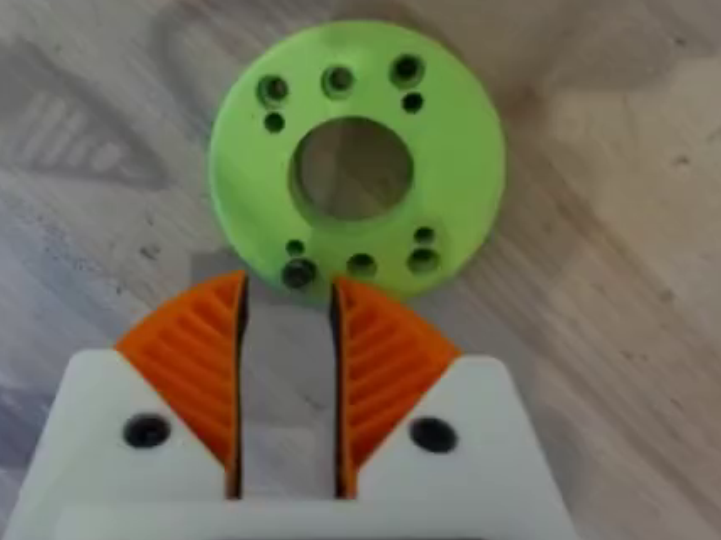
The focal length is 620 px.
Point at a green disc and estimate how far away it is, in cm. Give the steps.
Position in the image: (406, 88)
Edge pixels: (210, 160), (504, 160)
Size in the image = 504 - 210 = 294 px
True size ≈ 8.6 cm
Distance from the camera = focal length · true size / size in the image = 620 · 8.6 / 294 = 18.1 cm
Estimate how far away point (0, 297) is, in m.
0.247
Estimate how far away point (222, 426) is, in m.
0.140
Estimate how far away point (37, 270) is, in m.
0.240
